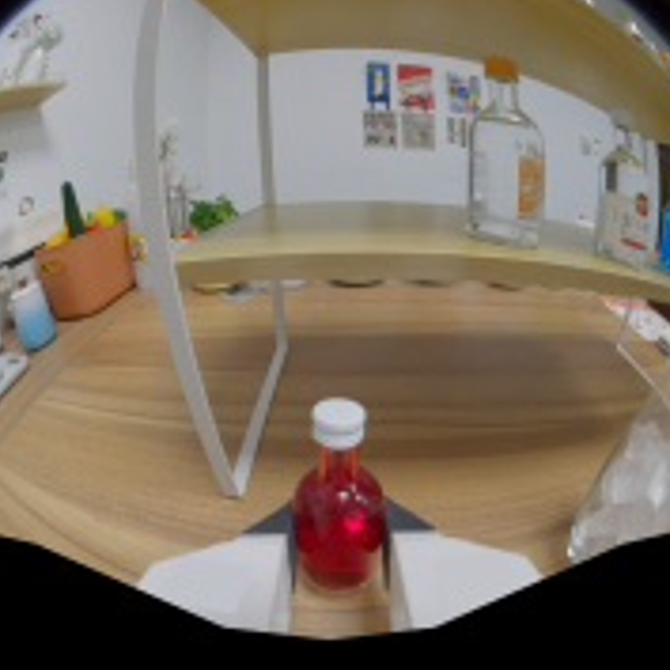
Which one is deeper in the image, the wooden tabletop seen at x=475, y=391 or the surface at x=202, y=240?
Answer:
the wooden tabletop seen at x=475, y=391
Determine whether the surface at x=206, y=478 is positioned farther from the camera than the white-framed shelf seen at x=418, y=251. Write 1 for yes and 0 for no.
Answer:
1
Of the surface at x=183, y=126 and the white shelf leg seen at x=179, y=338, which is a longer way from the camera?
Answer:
the surface at x=183, y=126
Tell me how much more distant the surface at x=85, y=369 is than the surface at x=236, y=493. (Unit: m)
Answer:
roughly 0.143 m
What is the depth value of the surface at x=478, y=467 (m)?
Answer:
roughly 0.212 m
